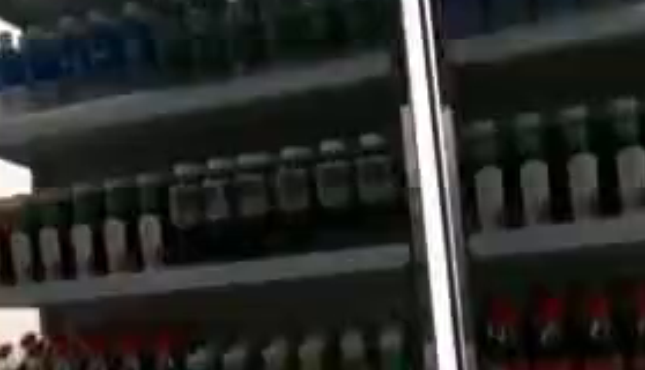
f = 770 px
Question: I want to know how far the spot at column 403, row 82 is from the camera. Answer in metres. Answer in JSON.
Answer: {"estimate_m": 1.29}

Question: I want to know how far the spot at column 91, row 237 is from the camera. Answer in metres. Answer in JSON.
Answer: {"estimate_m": 1.50}

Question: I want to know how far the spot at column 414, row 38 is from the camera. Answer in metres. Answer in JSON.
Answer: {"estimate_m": 1.29}

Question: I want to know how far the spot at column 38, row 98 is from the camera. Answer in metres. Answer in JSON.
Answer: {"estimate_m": 1.59}

